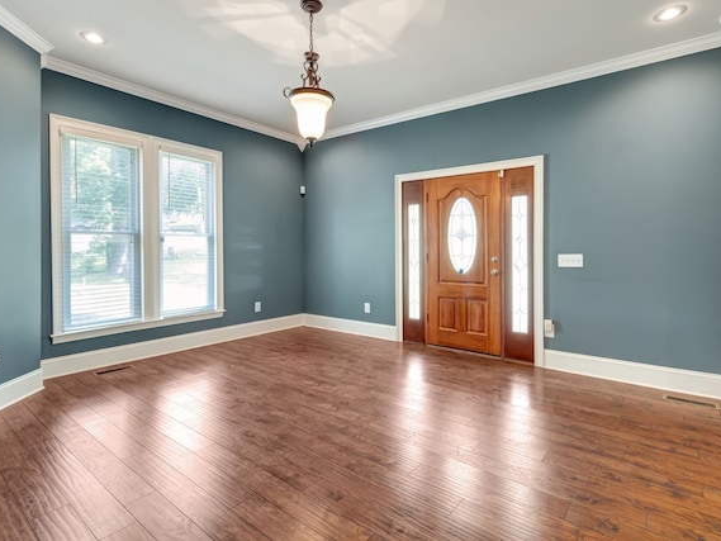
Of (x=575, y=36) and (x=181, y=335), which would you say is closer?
(x=575, y=36)

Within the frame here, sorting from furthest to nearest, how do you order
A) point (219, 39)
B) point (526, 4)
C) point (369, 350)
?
point (369, 350) > point (219, 39) > point (526, 4)

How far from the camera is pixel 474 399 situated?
3047mm

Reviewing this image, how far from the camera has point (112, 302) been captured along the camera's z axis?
404cm

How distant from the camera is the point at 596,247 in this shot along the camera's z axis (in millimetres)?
3582

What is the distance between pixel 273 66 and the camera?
3.57 m

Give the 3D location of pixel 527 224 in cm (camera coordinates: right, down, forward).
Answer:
(181, -49, 398)

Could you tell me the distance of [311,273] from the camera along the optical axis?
6083mm

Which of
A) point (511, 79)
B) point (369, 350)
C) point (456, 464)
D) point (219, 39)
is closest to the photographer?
point (456, 464)

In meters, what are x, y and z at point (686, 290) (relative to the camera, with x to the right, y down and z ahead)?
(2.84, 0.18, 3.18)

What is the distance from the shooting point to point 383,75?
376cm

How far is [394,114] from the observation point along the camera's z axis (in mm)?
4894

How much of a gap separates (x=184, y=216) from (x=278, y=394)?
8.83 feet

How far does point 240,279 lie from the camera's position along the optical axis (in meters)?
5.27

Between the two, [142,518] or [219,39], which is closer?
[142,518]

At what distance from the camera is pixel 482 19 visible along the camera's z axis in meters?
2.83

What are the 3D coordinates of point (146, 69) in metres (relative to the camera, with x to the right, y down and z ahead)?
(-2.09, -1.97, 3.69)

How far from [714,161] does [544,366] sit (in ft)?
7.64

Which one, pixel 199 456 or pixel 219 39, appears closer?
pixel 199 456

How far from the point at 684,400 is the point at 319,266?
4591 millimetres

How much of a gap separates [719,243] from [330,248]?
445cm

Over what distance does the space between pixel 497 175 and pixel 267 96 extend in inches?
109

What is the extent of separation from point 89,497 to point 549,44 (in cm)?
446
